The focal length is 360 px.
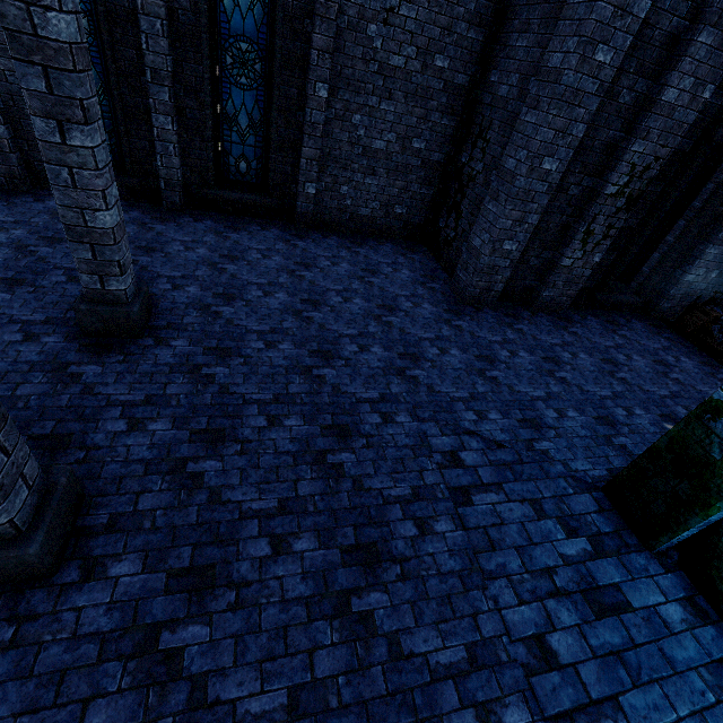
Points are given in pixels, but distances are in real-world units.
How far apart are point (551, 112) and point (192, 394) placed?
6.85m

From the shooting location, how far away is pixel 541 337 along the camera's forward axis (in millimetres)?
7641

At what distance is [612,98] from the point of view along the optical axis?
6.07 m

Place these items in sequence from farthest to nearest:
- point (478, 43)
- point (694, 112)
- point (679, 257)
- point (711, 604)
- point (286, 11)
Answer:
point (679, 257)
point (478, 43)
point (286, 11)
point (694, 112)
point (711, 604)

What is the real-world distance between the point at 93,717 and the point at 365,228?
31.7ft

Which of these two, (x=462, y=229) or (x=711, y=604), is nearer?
(x=711, y=604)

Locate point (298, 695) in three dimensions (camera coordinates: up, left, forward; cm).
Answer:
(-245, 46, 266)

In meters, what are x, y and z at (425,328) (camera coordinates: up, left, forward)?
(0.64, -1.22, 6.92)

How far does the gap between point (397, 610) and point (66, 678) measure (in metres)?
2.45

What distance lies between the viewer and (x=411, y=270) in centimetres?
880

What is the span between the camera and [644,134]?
20.7 feet

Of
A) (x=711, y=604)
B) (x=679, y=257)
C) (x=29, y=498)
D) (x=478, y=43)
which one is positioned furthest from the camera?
(x=679, y=257)

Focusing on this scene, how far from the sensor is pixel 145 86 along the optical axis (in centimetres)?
711

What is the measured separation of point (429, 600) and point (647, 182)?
8.27 meters

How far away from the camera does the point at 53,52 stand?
10.3 ft

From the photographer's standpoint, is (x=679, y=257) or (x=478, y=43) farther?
(x=679, y=257)

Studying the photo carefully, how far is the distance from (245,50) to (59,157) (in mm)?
5604

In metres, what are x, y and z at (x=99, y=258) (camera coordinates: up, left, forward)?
(1.23, 3.12, 4.31)

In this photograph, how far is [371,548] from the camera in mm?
3572

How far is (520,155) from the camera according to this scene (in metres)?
6.35

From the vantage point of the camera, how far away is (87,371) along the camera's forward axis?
4461 mm

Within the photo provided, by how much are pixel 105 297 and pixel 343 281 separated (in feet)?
14.0

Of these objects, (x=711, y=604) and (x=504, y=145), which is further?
(x=504, y=145)
